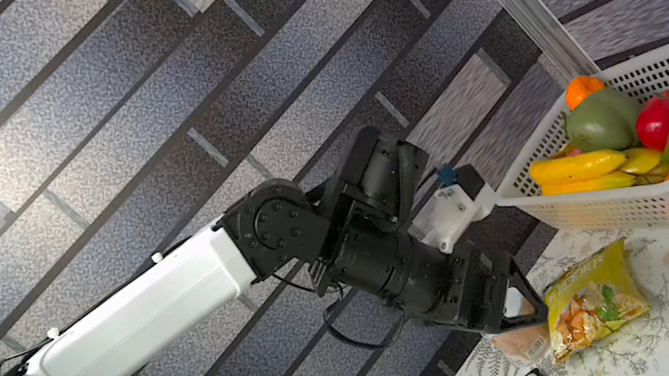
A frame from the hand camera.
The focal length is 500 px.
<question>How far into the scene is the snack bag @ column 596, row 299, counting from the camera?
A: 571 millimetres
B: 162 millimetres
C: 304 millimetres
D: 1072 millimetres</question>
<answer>A</answer>
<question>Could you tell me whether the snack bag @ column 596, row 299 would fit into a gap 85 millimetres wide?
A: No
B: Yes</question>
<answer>A</answer>
